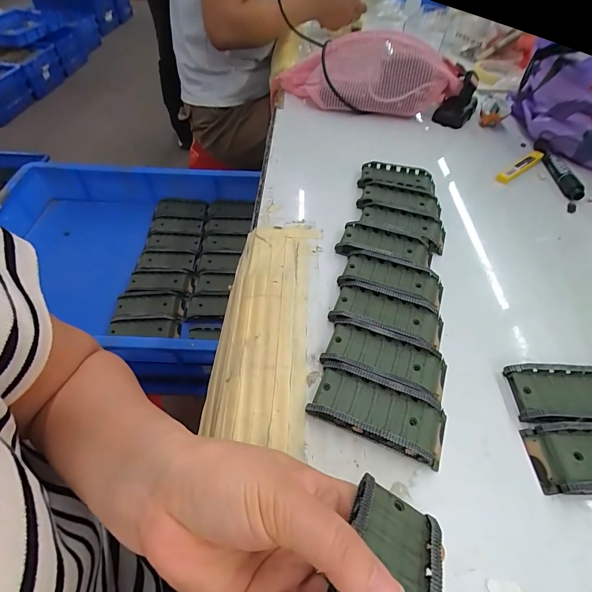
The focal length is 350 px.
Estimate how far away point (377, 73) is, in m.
0.53
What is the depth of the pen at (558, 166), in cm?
48.6
